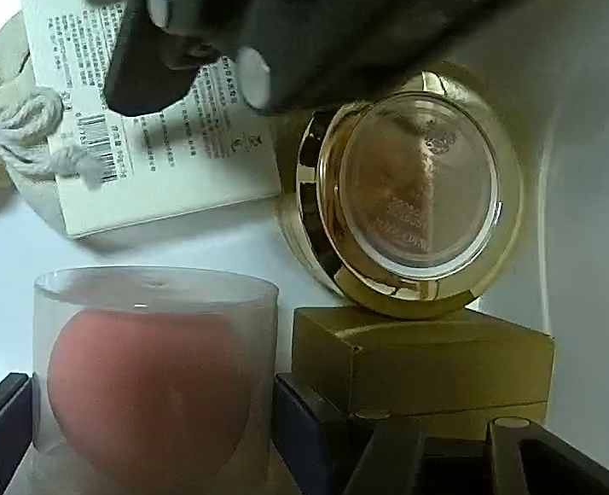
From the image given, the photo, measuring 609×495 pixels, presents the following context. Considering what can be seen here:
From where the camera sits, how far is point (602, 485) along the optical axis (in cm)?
7.9

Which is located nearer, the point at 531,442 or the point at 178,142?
the point at 531,442

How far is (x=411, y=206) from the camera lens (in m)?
0.154

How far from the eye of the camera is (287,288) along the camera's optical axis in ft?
0.558

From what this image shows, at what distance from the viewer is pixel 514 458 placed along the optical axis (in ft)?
0.287

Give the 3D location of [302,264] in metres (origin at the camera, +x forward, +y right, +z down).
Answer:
(0.167, 0.000, 0.005)

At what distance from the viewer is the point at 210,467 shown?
4.85 inches

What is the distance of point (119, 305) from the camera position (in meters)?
0.118

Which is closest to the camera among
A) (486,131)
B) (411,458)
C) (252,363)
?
(411,458)

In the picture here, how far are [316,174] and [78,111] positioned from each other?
0.055 metres

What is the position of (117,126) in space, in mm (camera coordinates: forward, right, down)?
(132, -40, -26)

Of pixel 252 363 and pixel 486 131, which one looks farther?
pixel 486 131

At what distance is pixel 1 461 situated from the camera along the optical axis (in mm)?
104

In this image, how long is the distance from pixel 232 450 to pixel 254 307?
3.0 cm

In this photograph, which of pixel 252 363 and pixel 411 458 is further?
pixel 252 363

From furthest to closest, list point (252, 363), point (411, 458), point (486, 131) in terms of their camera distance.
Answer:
point (486, 131)
point (252, 363)
point (411, 458)

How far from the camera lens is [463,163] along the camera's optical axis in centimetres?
15.8

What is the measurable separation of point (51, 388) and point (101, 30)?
0.078m

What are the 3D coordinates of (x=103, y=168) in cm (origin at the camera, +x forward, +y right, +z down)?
(13.2, -4.3, -1.7)

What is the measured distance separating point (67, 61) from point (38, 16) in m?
0.013

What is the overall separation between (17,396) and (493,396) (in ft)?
0.365

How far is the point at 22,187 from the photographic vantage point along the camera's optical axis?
132 millimetres

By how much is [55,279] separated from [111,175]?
1.02 inches
